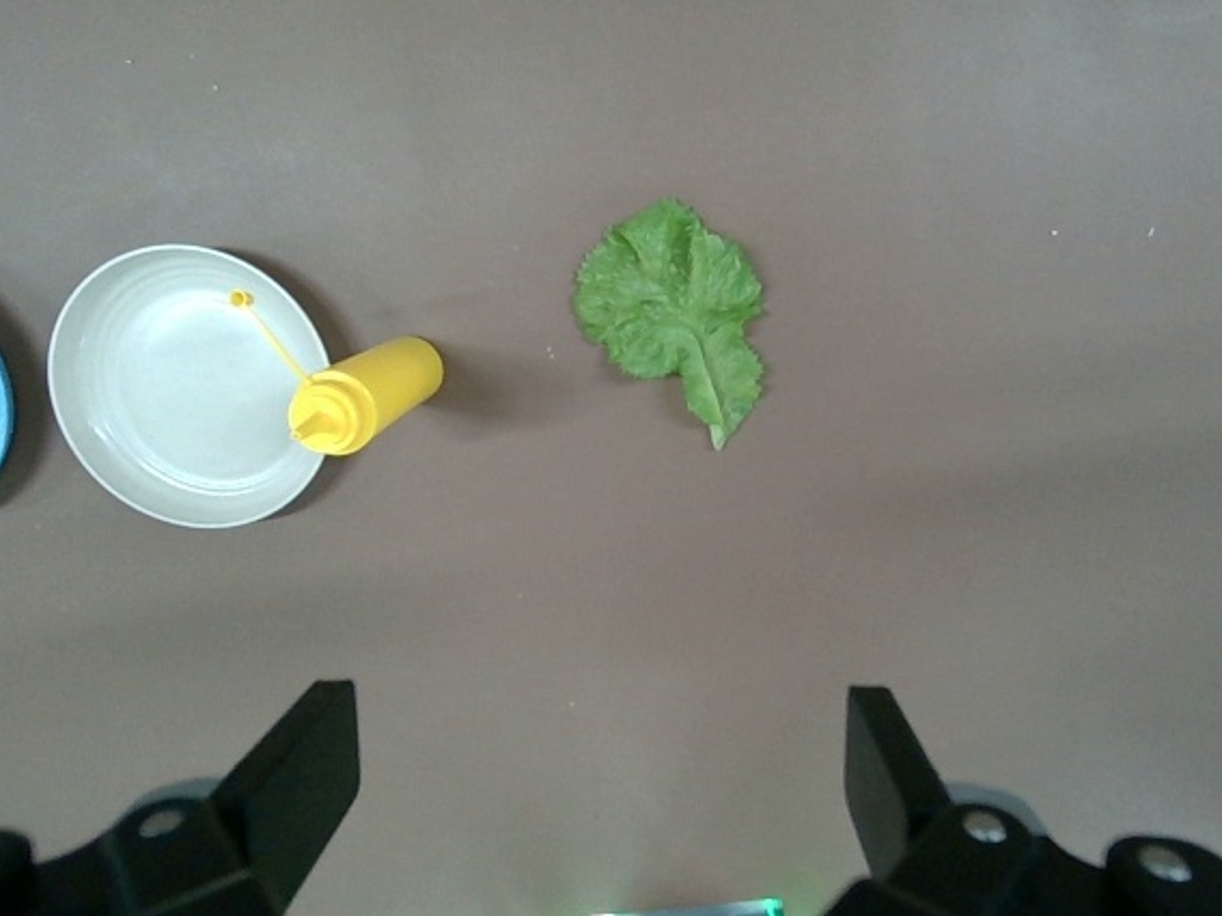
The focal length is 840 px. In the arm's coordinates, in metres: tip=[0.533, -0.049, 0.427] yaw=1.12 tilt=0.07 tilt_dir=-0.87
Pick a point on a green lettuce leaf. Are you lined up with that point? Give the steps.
Green lettuce leaf: at (675, 304)
Going straight down, the gripper lands at: (661, 377)
Error right in the image ≈ 0.011 m
Error up in the image ≈ 0.052 m
Image right, in the arm's axes = (cos(yaw), sin(yaw)) = (cos(1.12), sin(1.12)) = (0.436, 0.900)
Image up, in the arm's axes = (-sin(yaw), cos(yaw)) = (-0.900, 0.436)
Move = error right × image right + error up × image up = 0.011 × (0.436, 0.900) + 0.052 × (-0.900, 0.436) = (-0.042, 0.033) m
New position = tip + move = (0.533, -0.049) + (-0.042, 0.033) = (0.491, -0.016) m
Length of the move = √((-0.042)² + 0.033²) = 0.053 m
Lined up (within 0.02 m)? 0.053 ≥ 0.02, so no
